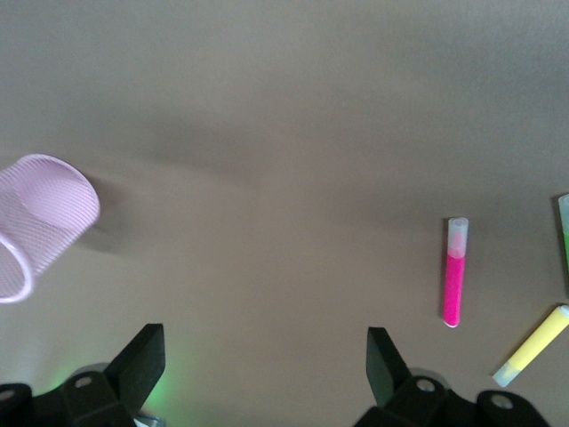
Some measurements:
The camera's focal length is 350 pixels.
(1) Which one is closer up, the pink cup at pixel (40, 222) or point (403, 350)?
Solution: the pink cup at pixel (40, 222)
(2) Tell me whether the pink marker at pixel (455, 272) is closer to the camera than point (364, 32). Reply YES or NO.
Solution: NO
(3) how far between the pink cup at pixel (40, 222) and the pink marker at pixel (455, 272)
Report lengths in mm.
Solution: 357 mm
(4) What's the distance between point (222, 53) and point (477, 123)? Report lengths in mm.
Solution: 192 mm
(5) Guess how far point (476, 140) is from the lens. Report lengths in mm.
Solution: 258 mm
(6) Say the depth of point (376, 27). Report lengths in mm.
Solution: 224 mm
